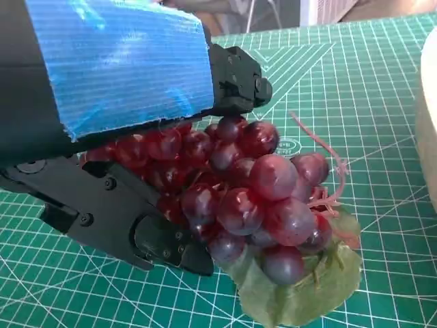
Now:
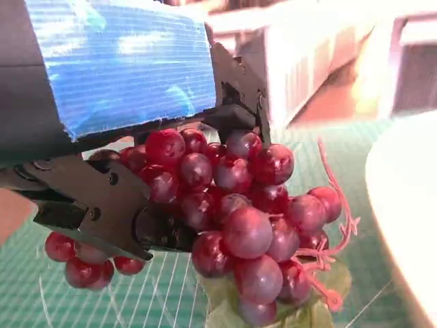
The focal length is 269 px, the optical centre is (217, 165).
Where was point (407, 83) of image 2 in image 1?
out of view
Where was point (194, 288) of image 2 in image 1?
hidden
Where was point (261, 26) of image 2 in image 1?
out of view
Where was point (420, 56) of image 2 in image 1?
out of view
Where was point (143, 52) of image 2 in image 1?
moved
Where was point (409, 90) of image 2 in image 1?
out of view
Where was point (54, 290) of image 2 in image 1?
hidden
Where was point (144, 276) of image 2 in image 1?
hidden
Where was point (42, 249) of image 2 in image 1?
hidden
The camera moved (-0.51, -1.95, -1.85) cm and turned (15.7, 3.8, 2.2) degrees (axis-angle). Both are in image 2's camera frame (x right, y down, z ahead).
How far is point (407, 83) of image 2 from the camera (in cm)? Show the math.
In image 1: out of view, so can't triangulate
Estimated depth ≈ 113.6 cm
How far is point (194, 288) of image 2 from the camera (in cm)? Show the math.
In image 1: hidden, so can't triangulate
Estimated depth ≈ 17.5 cm
